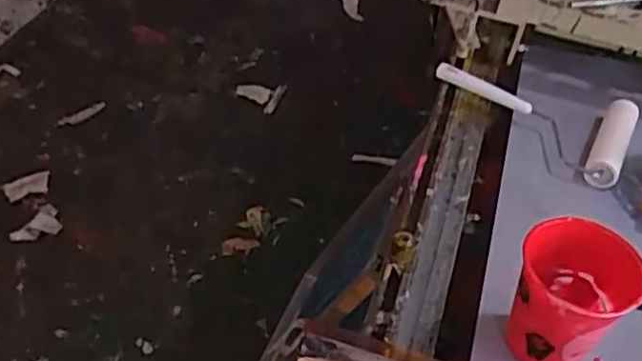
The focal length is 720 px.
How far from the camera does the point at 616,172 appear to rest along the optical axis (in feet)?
2.967

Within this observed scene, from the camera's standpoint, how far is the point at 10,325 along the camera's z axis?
163.7 cm

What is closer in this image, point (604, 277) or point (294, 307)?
point (604, 277)

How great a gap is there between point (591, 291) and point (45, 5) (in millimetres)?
2420

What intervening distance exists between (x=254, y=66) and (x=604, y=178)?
1.866 m

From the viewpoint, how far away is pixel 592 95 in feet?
3.535

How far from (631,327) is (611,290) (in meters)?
0.109

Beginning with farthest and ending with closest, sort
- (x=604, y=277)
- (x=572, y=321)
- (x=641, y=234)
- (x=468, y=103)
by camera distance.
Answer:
(x=468, y=103), (x=641, y=234), (x=604, y=277), (x=572, y=321)

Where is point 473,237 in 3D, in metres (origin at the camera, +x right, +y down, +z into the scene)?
(0.202, 0.076, 0.944)

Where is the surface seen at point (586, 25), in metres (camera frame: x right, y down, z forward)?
(0.338, -0.198, 0.910)

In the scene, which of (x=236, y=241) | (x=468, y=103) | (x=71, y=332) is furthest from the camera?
(x=236, y=241)

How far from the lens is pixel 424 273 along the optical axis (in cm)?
80.6

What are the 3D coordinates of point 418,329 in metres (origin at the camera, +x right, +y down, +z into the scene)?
(0.107, 0.163, 0.783)

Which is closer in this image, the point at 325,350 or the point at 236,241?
the point at 325,350

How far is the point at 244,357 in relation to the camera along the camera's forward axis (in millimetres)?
1561

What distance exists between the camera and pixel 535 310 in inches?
26.26

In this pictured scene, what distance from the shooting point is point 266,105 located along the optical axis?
2235mm

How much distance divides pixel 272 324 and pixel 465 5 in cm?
95.7

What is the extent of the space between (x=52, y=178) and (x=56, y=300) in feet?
1.482

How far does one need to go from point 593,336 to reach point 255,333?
3.467ft

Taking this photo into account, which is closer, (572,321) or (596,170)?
(572,321)

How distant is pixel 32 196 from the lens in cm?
189.8

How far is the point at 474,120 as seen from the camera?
39.24 inches
